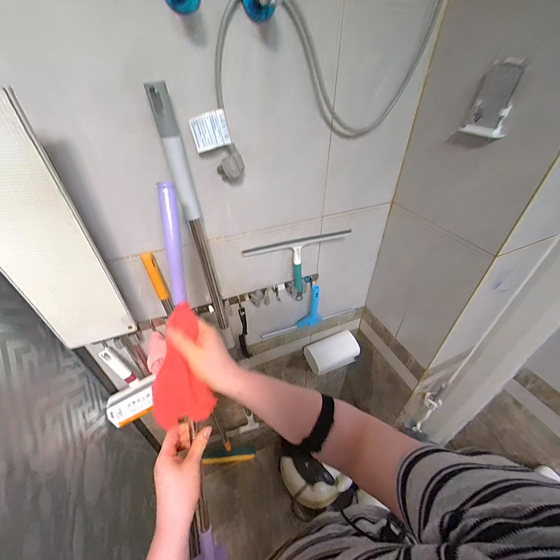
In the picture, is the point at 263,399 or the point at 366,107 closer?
the point at 263,399

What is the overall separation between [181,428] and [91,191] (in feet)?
1.367

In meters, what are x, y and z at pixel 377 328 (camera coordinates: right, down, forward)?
(0.351, 0.175, 0.941)

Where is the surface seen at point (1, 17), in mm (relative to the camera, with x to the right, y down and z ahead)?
(-326, -308, 307)

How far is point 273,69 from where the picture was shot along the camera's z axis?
44.0 centimetres

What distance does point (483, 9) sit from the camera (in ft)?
1.426

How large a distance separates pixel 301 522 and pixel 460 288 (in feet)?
4.033

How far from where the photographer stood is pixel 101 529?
1.661 ft

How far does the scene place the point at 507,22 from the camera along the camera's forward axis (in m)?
0.393

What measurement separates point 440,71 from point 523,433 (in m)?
1.016

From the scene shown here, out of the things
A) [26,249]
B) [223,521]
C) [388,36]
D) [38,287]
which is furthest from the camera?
[223,521]

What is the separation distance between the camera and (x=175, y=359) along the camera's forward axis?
380 millimetres

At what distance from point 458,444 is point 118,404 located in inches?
49.24

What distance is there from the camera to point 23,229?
0.348m

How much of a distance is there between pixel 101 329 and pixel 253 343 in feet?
1.439

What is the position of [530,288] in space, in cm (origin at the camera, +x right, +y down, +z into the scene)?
(69.2, 2.5, 72.4)

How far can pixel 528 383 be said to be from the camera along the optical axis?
75.6 centimetres

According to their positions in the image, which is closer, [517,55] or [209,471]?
[517,55]

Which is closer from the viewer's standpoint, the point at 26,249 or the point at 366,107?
the point at 26,249

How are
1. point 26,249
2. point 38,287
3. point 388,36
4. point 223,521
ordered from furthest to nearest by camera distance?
1. point 223,521
2. point 388,36
3. point 38,287
4. point 26,249

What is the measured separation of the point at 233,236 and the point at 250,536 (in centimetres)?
137.3

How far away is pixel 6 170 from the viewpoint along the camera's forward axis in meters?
0.303

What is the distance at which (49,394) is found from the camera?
1.498ft
